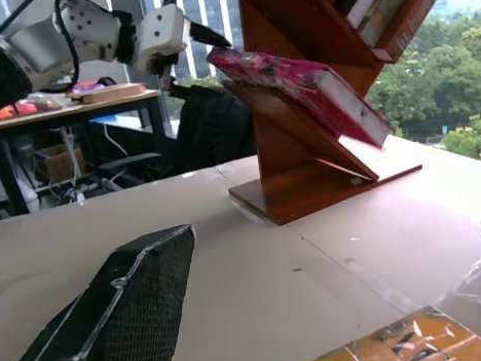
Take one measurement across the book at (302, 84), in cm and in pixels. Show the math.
True size ≈ 18.5 cm
Endpoints: (244, 52), (387, 133)
Size in the image = √((387 − 244)² + (133 − 52)²) = 164 px
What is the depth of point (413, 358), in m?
0.272
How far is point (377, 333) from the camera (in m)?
0.304
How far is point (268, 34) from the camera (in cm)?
55.8
